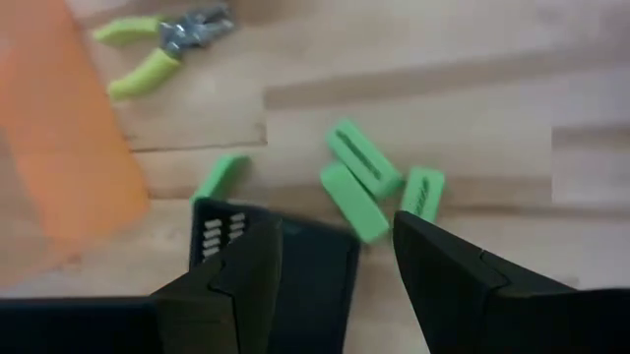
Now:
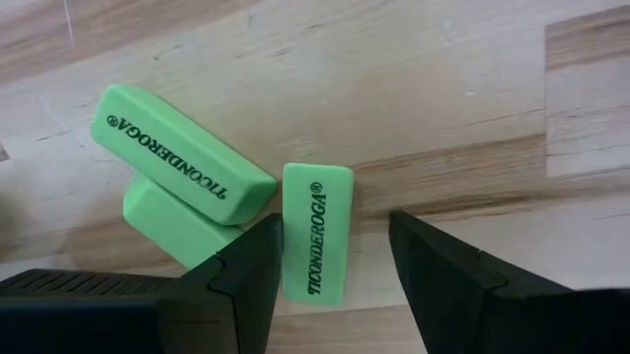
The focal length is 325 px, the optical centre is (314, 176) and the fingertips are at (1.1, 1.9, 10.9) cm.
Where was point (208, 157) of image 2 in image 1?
[378, 159]
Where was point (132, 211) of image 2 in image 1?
[326, 181]
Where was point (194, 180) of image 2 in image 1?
[368, 168]
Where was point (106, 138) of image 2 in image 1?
[333, 141]
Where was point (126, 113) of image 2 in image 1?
[347, 132]
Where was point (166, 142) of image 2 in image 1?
[361, 148]
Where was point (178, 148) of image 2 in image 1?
[366, 152]
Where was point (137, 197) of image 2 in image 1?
[334, 173]
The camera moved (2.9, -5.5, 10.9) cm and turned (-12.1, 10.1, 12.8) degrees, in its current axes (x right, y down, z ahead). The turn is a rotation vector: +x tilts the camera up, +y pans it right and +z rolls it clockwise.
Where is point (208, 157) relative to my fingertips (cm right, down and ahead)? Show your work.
Match in image 1: (378, 159)
Lens distortion: small
With the camera's turn undone = (378, 159) rotated by (12.1, -10.1, -12.8) degrees = (308, 82)
Disparity in x = 308 - 208 = 100 px
Pixels from centre = 308 - 314 = -6 px
Depth = (focal length · move right - pixels from centre · move ahead) / disparity = (325 · 2.9 - (-6) · 10.9) / 100 = (942.5 - (-65.4)) / 100 = 1007.9 / 100 = 10.1 cm
Right of the camera = (x - centre x) · depth / focal length = (208 - 314) · 10.1 / 325 = -3.3 cm
Down from the camera = (y - centre y) · depth / focal length = (157 - 176) · 10.1 / 325 = -0.6 cm
From the fingertips = (right, down, depth) - fingertips = (-3.3, -0.6, 10.1) - (1.1, 1.9, 10.9) = (-4.4, -2.5, -0.8) cm
Would closing now pinch that exact spot? no
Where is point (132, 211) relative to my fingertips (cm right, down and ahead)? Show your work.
Match in image 1: (326, 181)
Lens distortion: small
With the camera's turn undone = (326, 181) rotated by (12.1, -10.1, -12.8) degrees = (261, 115)
Disparity in x = 261 - 132 = 129 px
Pixels from centre = 261 - 314 = -53 px
Depth = (focal length · move right - pixels from centre · move ahead) / disparity = (325 · 2.9 - (-53) · 10.9) / 129 = (942.5 - (-577.7)) / 129 = 1520.2 / 129 = 11.8 cm
Right of the camera = (x - centre x) · depth / focal length = (132 - 314) · 11.8 / 325 = -6.6 cm
Down from the camera = (y - centre y) · depth / focal length = (211 - 176) · 11.8 / 325 = 1.3 cm
From the fingertips = (right, down, depth) - fingertips = (-6.6, 1.3, 11.8) - (1.1, 1.9, 10.9) = (-7.7, -0.6, 0.9) cm
Would closing now pinch that exact spot? no
